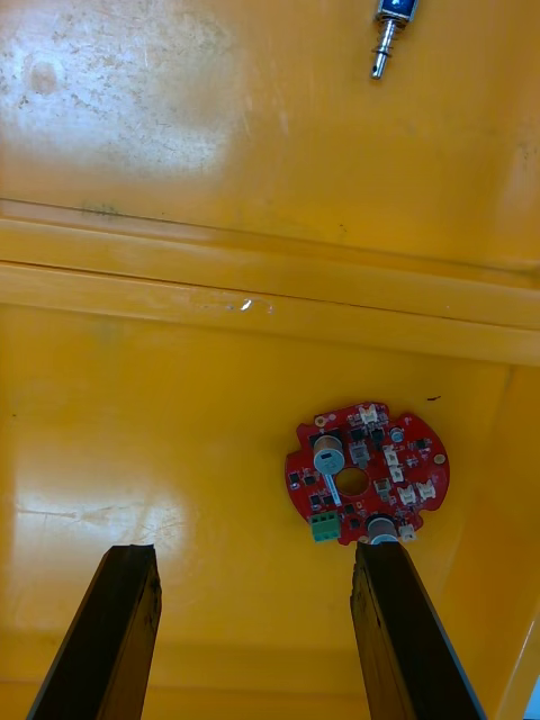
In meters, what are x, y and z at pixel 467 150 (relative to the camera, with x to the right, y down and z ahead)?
(0.102, -0.098, 0.215)

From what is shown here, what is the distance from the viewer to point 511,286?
173 mm

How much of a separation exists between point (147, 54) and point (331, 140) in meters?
0.09

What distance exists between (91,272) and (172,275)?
0.096 feet

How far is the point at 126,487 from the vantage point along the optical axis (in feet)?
0.84

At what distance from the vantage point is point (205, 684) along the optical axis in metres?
0.30

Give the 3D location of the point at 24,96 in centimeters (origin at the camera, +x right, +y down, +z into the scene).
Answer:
(-10.7, -11.5, 19.9)

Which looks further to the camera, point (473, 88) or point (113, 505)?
point (113, 505)

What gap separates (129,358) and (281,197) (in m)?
0.11

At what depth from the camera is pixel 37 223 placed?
154mm

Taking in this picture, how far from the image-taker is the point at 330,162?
0.21 meters

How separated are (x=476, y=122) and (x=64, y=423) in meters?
0.26

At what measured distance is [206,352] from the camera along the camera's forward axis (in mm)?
237

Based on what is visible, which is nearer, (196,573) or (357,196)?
(357,196)

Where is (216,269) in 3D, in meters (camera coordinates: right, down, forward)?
(-0.016, -0.029, 0.161)

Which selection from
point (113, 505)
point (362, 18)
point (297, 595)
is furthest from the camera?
point (297, 595)

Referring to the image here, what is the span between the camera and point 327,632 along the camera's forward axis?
29.6cm

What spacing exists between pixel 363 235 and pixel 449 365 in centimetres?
8.8

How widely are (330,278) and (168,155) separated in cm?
10.5

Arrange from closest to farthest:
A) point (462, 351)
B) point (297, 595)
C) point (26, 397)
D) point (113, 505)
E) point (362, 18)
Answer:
point (462, 351) < point (362, 18) < point (26, 397) < point (113, 505) < point (297, 595)

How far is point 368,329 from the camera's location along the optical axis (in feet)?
0.56

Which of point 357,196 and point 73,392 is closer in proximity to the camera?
point 357,196

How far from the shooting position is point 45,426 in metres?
0.24
